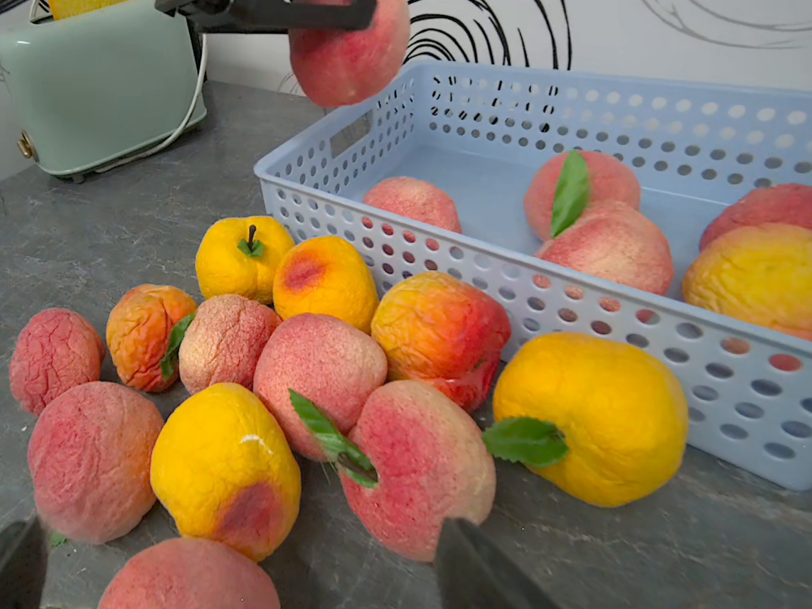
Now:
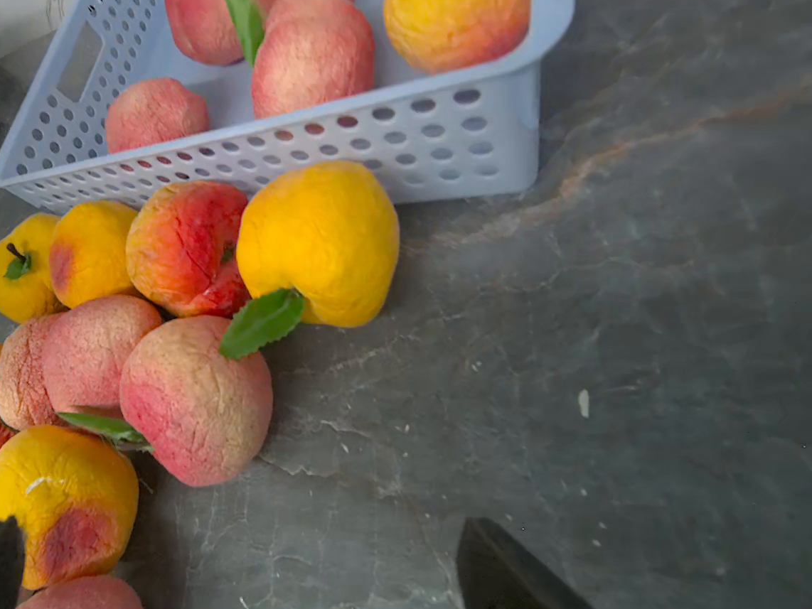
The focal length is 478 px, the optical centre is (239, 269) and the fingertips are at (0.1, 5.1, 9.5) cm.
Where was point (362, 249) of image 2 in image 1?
[671, 441]
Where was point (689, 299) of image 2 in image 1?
out of view
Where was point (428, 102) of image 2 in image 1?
[793, 363]
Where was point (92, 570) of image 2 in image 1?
[247, 553]
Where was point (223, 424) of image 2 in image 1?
[469, 506]
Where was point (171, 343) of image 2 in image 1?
[443, 403]
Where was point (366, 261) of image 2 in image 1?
[668, 454]
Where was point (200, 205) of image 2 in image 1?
[490, 309]
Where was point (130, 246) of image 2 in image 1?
[397, 299]
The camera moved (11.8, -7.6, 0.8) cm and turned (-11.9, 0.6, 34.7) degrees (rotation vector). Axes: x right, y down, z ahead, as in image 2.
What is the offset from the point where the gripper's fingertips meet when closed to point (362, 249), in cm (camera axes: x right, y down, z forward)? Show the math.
Same point in image 1: (671, 441)
Lens distortion: small
With the camera's turn undone = (671, 441) rotated by (11.9, -0.6, -34.7) degrees = (656, 72)
Shift in x = 656 - 362 = 294 px
Pixels from centre = 656 - 239 = 417 px
Depth = (focal length * move right - pixels from centre * move ahead) / shift = (478 * 11.8 - 417 * 0.8) / 294 = (5640.4 - 333.6) / 294 = 5306.8 / 294 = 18.1 cm
Right of the camera = (x - centre x) * depth / focal length = (362 - 239) * 18.1 / 478 = 4.7 cm
Down from the camera = (y - centre y) * depth / focal length = (249 - 269) * 18.1 / 478 = -0.8 cm
Offset = (right, down, depth) - fingertips = (4.7, -0.8, 18.1) - (0.1, 5.1, 9.5) = (4.6, -5.9, 8.6) cm
Would the fingertips close on that exact spot? no
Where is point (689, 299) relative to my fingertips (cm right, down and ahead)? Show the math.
Same point in image 1: out of view, so can't triangulate
Depth: about 16.6 cm
Right of the camera = (x - centre x) * depth / focal length = (689 - 239) * 16.6 / 478 = 15.6 cm
Down from the camera = (y - centre y) * depth / focal length = (299 - 269) * 16.6 / 478 = 1.0 cm
Offset = (right, down, depth) - fingertips = (15.6, 1.0, 16.6) - (0.1, 5.1, 9.5) = (15.5, -4.1, 7.1) cm
Would the fingertips close on that exact spot? no
